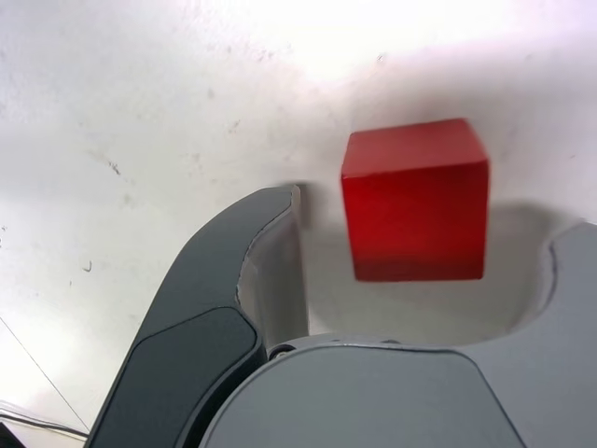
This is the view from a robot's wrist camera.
Of the surface at column 579, row 14 and the surface at column 48, row 395, the shallower in depth is the surface at column 579, row 14.
A straight line from the surface at column 579, row 14 to the surface at column 453, row 221 would be 7.1 cm long.
From the lens, the surface at column 252, row 163 is about 15.3 cm away.
The estimated depth of the surface at column 566, row 111 from the camera is 11.9 cm.
The camera sees the surface at column 477, row 323 at a depth of 17.3 cm.
The camera sees the surface at column 453, row 221 at a depth of 10.5 cm.
